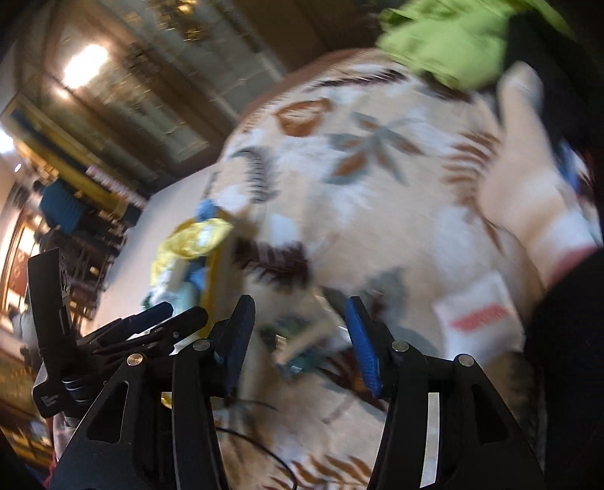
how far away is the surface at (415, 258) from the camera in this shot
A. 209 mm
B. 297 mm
A
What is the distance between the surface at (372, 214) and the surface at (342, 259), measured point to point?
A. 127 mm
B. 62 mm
B
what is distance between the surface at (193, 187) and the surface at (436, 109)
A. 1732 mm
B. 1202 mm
A
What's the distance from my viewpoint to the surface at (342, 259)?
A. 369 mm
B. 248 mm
B
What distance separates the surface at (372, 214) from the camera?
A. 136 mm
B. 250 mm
B
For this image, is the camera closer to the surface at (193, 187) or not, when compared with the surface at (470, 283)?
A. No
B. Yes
A
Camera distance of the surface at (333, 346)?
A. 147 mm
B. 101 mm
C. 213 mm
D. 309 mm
C
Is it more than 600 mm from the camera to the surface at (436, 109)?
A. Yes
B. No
B
